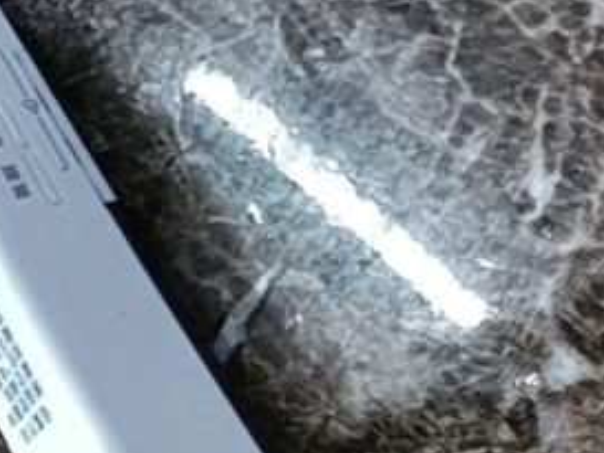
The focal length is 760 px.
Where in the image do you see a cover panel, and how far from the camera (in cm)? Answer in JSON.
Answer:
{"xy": [21, 124], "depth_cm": 11.0}

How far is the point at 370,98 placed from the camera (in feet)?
0.299

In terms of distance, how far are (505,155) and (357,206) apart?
0.068ft

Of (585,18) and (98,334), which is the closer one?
(585,18)

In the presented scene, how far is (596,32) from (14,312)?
0.080 meters

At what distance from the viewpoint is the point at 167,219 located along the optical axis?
0.115 m

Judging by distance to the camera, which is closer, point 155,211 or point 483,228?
point 483,228

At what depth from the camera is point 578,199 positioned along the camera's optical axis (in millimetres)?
79

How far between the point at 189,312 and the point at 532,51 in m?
0.064

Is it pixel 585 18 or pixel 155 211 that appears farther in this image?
pixel 155 211

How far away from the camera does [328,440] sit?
0.104m

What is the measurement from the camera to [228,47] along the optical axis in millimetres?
102

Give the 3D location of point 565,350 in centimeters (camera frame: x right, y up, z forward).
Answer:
(3.0, -1.4, 8.3)

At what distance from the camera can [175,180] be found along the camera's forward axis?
112 mm

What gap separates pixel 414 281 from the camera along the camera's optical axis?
0.092 metres

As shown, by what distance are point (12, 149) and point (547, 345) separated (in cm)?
7.9

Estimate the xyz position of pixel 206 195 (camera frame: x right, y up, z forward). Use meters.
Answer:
(-0.014, 0.004, 0.109)

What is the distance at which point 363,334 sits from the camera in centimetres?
9.8
